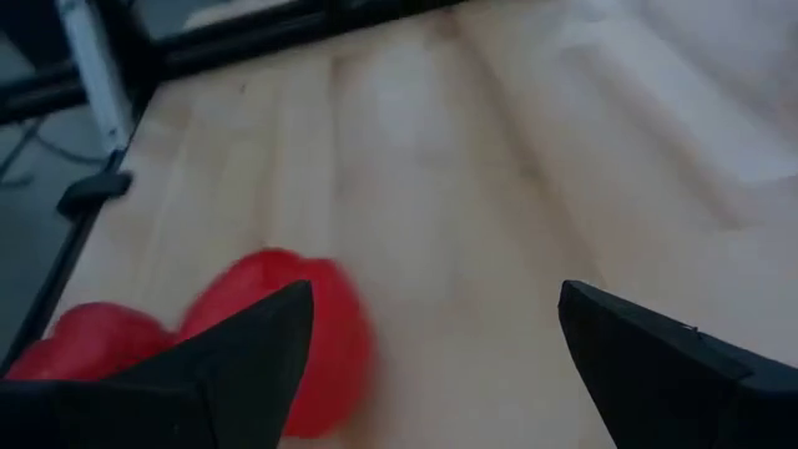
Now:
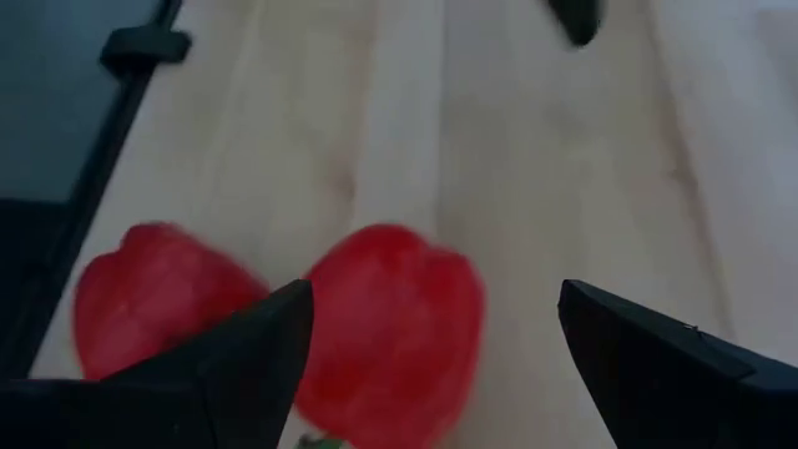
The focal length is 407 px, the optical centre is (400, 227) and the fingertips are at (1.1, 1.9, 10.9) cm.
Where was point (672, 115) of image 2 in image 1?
[515, 130]
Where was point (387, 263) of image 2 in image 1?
[260, 276]
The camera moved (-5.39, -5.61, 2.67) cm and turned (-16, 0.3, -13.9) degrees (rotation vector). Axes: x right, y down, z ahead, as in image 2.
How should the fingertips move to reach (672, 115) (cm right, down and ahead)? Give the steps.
In image 1: (515, 130)
Lens distortion: small
Without the rotation = (515, 130) rotated by (16, -0.3, 13.9) degrees = (561, 35)
Parallax in x = 561 - 672 = -111 px
Pixels from centre = 561 - 400 = 161 px
Depth = (focal length × move right - pixels from centre × move ahead) / parallax = (407 × (-5.39) - 161 × 2.67) / (-111) = (-2193.73 - 429.87) / (-111) = -2623.6 / (-111) = 23.6 cm
Right of the camera ≈ 16.0 cm
Down from the camera ≈ -6.6 cm
Offset = (right, down, depth) - fingertips = (16.0, -6.6, 23.6) - (1.1, 1.9, 10.9) = (14.9, -8.5, 12.7) cm
Between the fingers? no
